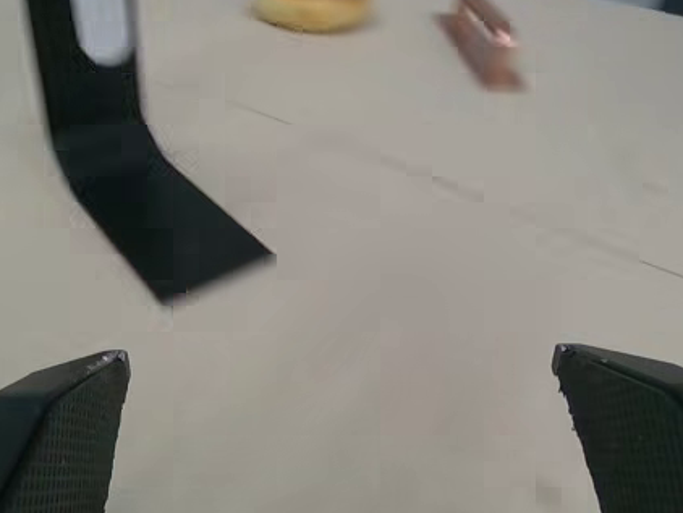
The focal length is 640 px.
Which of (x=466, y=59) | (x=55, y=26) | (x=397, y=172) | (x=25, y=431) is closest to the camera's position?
(x=25, y=431)

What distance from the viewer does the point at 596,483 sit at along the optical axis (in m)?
0.09

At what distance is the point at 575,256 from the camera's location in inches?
12.03

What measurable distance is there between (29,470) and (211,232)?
0.731 feet

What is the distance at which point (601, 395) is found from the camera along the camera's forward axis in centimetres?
9.3

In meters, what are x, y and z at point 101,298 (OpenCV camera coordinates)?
(-0.095, 0.016, 0.241)

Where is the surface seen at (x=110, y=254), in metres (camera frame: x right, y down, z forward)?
(-0.098, -0.001, 0.262)

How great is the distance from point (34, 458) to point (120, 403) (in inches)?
1.36

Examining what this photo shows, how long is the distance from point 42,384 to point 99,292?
17.8cm

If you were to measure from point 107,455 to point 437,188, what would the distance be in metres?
0.27

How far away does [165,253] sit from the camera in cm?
26.4

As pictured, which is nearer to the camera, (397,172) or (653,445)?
(653,445)

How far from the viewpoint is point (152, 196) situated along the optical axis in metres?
0.29

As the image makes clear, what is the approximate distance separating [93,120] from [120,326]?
0.12 metres

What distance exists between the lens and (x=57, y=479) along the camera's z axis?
0.07 meters

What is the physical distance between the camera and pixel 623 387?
8.7cm

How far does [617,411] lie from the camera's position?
0.290 feet

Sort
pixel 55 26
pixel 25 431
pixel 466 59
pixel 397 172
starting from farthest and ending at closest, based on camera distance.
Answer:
pixel 466 59 > pixel 397 172 > pixel 55 26 > pixel 25 431

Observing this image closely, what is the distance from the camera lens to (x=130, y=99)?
0.31 metres

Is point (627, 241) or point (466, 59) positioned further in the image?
point (466, 59)

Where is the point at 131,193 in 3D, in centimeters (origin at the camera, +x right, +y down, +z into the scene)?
(-10.0, -3.0, 29.4)

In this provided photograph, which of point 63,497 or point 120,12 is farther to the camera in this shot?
point 120,12
